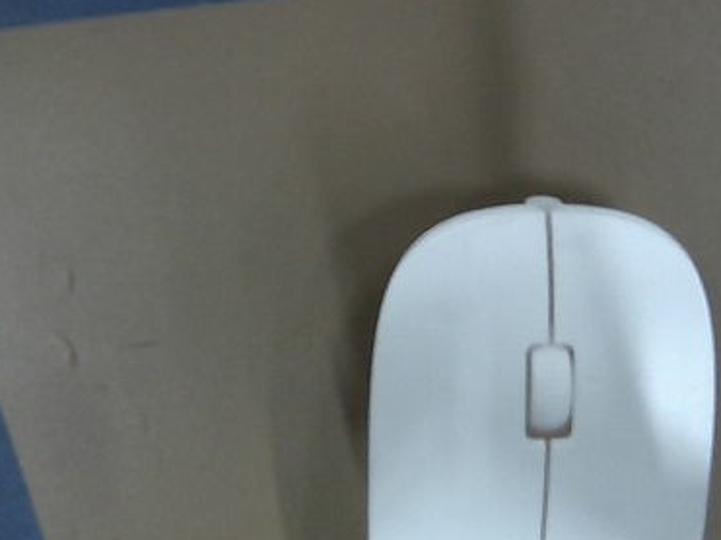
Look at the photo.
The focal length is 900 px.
Q: What's the depth to point (68, 67)? Tell me briefly.
A: About 14.4 centimetres from the camera.
Q: What's the depth to point (457, 37)? Tell me briefly.
A: About 14.1 centimetres from the camera.
Q: What's the depth to point (82, 342)? Tell me briefly.
A: About 16.4 centimetres from the camera.
Q: What's the depth to point (111, 100)? Tell me briefly.
A: About 14.6 centimetres from the camera.
